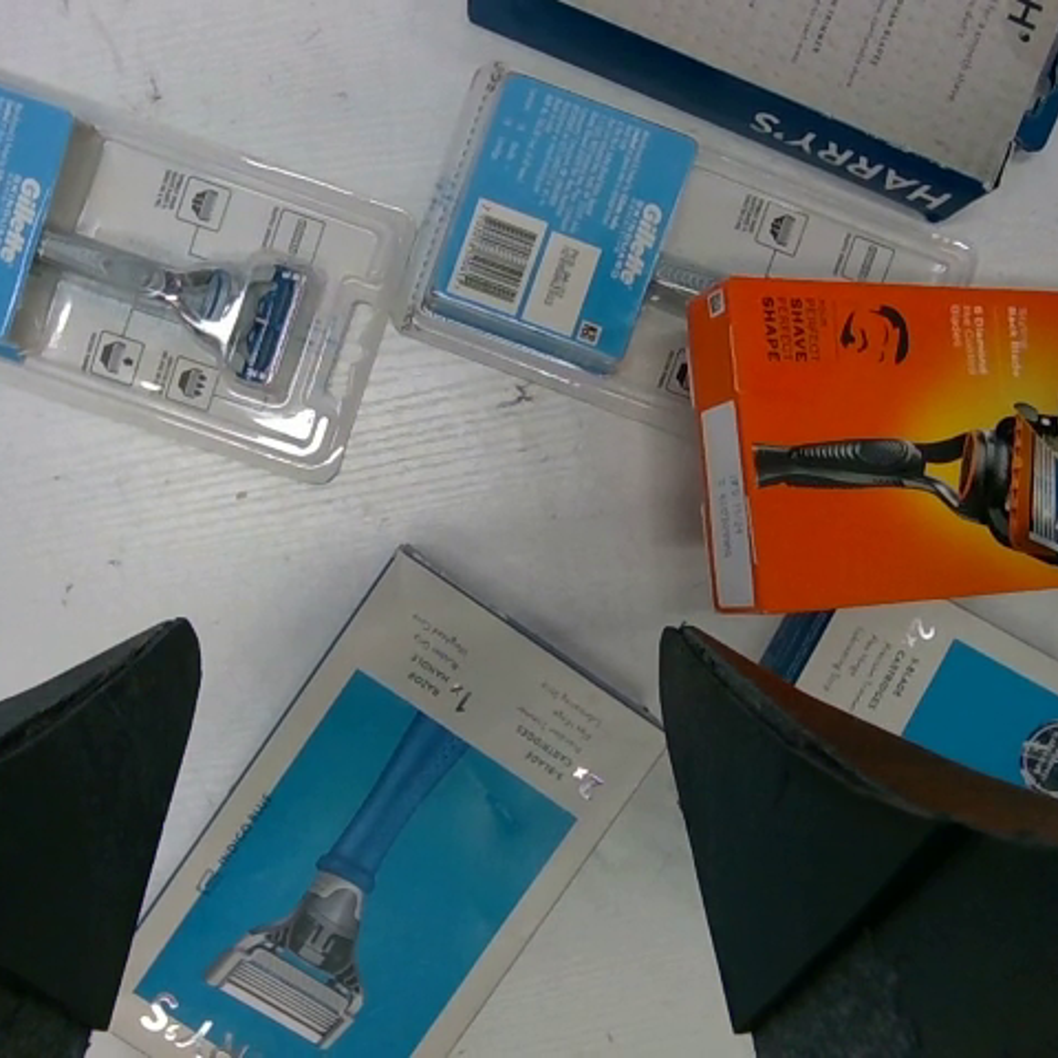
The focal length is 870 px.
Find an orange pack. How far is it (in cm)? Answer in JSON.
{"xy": [913, 441], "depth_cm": 26.9}
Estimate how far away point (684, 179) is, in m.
0.293
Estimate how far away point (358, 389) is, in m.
0.313
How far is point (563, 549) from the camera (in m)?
0.319
